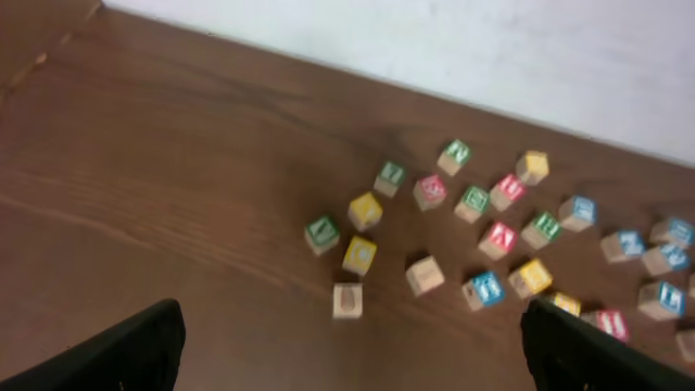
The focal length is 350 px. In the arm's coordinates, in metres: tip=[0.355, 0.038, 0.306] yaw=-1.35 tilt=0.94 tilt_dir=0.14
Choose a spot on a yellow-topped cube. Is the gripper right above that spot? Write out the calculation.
Yellow-topped cube: pixel (365, 211)
Going straight down, the gripper lands at: (312, 364)
Error right in the image ≈ 0.053 m
Error up in the image ≈ 0.167 m
Image right, in the arm's axes = (cos(yaw), sin(yaw)) = (cos(-1.35), sin(-1.35)) = (0.219, -0.976)
Image up, in the arm's axes = (-sin(yaw), cos(yaw)) = (0.976, 0.219)
Move = error right × image right + error up × image up = 0.053 × (0.219, -0.976) + 0.167 × (0.976, 0.219) = (0.175, -0.015) m
Goal = tip + move = (0.355, 0.038) + (0.175, -0.015) = (0.530, 0.023) m
Length of the move = √(0.175² + (-0.015)²) = 0.176 m
Lined up (within 0.02 m)? 0.176 ≥ 0.02, so no
